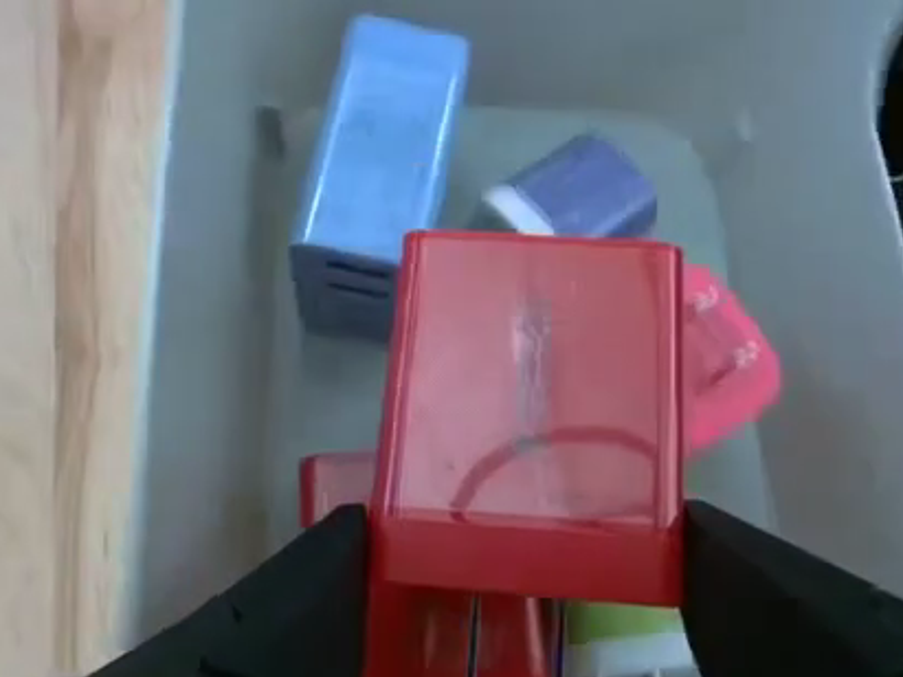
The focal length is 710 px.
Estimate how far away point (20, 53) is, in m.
0.189
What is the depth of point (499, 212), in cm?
16.1
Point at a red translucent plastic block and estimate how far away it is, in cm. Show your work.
Position in the image: (530, 447)
Endpoints: (524, 593), (539, 238)
Size in the image = √((539 − 524)² + (593 − 238)²) = 355 px
Physical size ≈ 5.2 cm
Distance from the camera = focal length × physical size ÷ size in the image = 710 × 5.2 ÷ 355 = 10.4 cm
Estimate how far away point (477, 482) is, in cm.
10.0
